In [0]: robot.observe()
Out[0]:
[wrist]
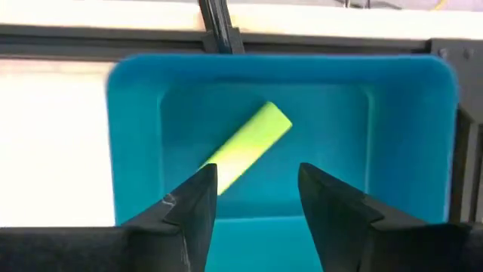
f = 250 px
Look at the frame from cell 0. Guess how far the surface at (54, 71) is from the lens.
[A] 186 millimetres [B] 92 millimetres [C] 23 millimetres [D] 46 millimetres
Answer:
[A]
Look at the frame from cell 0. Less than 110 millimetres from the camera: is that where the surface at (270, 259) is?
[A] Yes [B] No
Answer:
[B]
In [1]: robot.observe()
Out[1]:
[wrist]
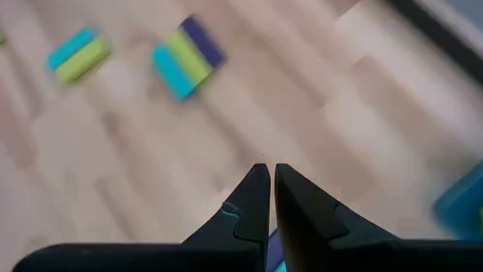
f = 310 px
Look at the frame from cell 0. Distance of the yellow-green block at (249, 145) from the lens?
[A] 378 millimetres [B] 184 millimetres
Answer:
[B]
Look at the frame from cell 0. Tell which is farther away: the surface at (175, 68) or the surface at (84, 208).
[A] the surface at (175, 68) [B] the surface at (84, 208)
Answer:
[B]
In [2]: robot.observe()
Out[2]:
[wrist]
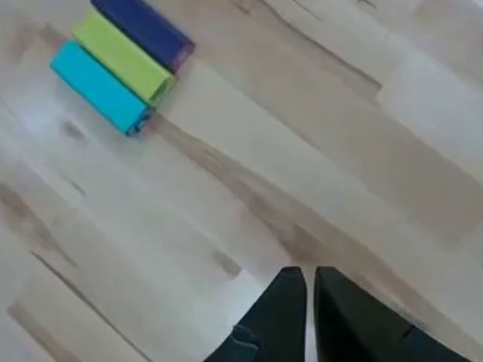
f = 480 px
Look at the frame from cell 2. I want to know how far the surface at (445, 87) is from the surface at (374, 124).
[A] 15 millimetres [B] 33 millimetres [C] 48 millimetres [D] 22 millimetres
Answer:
[C]
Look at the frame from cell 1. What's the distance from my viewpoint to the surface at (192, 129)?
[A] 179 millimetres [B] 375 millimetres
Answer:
[B]
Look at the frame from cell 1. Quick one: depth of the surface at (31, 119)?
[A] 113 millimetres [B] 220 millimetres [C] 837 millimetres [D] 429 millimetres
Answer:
[D]
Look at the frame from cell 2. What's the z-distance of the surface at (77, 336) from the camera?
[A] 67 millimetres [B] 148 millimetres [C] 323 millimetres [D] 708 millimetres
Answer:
[C]
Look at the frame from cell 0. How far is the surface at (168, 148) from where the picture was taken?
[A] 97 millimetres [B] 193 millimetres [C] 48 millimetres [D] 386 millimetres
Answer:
[B]
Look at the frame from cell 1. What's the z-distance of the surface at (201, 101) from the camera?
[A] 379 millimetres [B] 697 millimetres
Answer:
[A]
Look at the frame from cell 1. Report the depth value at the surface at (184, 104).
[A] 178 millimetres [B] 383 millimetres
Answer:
[B]
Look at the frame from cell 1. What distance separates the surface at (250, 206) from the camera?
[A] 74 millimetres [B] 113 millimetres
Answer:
[A]
